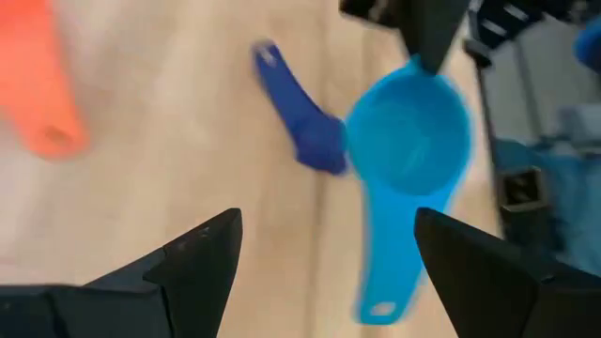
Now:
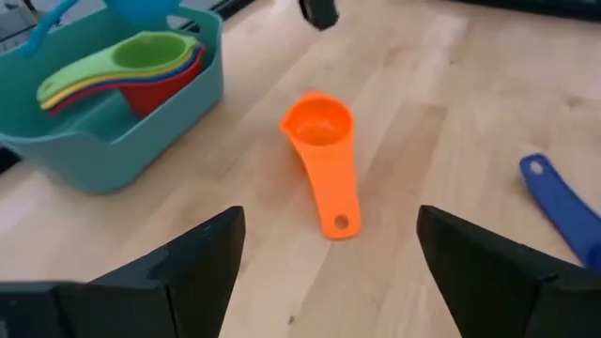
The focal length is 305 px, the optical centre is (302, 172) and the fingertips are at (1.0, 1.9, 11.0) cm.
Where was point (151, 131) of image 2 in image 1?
out of view
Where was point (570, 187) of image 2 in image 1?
[294, 77]
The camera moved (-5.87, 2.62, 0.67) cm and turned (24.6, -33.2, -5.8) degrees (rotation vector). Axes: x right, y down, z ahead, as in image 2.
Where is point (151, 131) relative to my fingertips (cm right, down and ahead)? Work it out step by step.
Same point in image 1: out of view, so can't triangulate
Depth by eye ≈ 25.3 cm
Right of the camera = (x − centre x) × depth ÷ focal length = (151 − 302) × 25.3 ÷ 305 = -12.5 cm
Down from the camera = (y − centre y) × depth ÷ focal length = (131 − 172) × 25.3 ÷ 305 = -3.4 cm
Offset = (right, down, depth) − fingertips = (-12.5, -3.4, 25.3) − (1.0, 1.9, 11.0) = (-13.5, -5.3, 14.3) cm
Is that point where the fingertips would close? no
